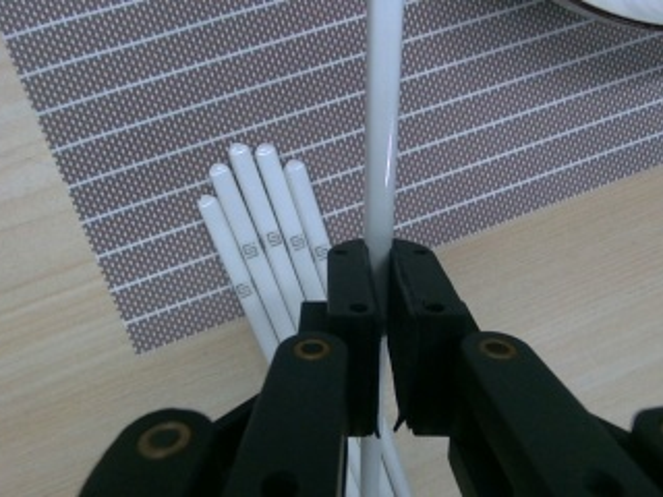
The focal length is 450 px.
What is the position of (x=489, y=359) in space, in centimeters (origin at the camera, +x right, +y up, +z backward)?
(2.4, -1.7, -6.8)

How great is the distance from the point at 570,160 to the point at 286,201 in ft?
0.38

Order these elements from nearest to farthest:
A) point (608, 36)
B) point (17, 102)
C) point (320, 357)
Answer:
point (320, 357), point (17, 102), point (608, 36)

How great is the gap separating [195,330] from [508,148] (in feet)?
0.45

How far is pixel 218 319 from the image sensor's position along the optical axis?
0.541ft

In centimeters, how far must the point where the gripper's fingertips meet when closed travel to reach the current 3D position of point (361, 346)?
3.7

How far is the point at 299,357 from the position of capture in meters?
0.07

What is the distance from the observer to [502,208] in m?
0.17

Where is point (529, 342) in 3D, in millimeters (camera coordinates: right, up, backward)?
(82, -39, -183)

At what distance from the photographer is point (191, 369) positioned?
16.6 centimetres

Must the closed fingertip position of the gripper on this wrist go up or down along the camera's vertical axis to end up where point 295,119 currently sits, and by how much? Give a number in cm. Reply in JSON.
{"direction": "up", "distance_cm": 5.3}

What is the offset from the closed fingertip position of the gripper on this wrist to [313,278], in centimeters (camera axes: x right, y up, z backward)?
(-1.9, -0.4, -4.9)

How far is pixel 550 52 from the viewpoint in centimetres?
17.0

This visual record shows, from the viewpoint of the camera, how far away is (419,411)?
79mm

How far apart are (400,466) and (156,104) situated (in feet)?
0.53

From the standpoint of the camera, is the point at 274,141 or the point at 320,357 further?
the point at 274,141

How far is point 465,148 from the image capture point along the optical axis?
170mm

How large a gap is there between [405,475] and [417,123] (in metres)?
0.14

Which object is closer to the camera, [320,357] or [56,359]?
[320,357]

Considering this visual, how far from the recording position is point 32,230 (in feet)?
0.50

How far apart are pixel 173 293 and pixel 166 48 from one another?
85mm

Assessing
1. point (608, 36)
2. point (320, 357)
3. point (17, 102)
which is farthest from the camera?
point (608, 36)

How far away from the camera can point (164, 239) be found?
0.16m

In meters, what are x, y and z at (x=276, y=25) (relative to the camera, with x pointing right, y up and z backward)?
(-0.019, 0.078, -0.156)

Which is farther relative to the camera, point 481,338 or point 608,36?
point 608,36

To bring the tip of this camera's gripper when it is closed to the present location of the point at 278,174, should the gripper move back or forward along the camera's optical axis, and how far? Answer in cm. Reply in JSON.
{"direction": "forward", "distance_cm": 4.3}

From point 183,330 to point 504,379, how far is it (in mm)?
128
